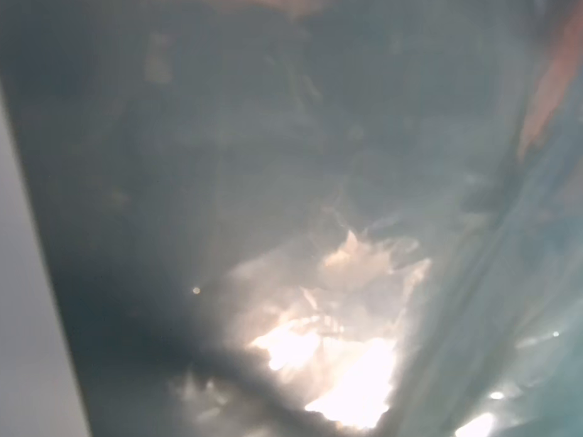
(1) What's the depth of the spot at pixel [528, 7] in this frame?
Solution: That's 6.2 centimetres.
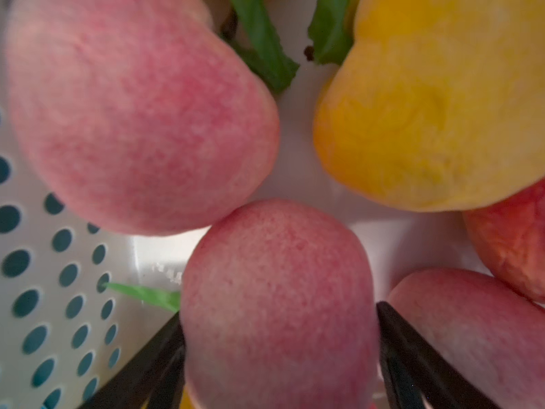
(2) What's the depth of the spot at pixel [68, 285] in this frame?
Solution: That's 9.9 centimetres.
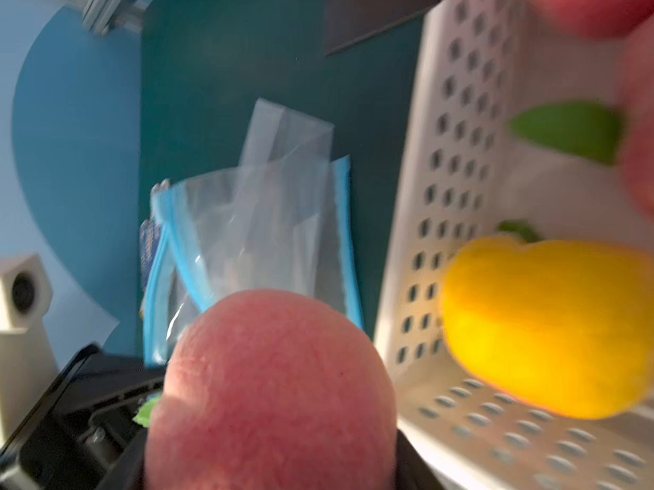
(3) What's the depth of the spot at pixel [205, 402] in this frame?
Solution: That's 6.9 centimetres.
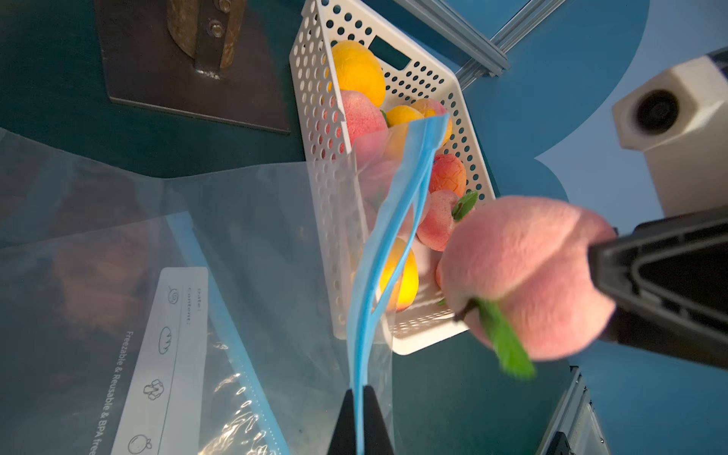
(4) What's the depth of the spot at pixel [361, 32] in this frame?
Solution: That's 28.5 centimetres.
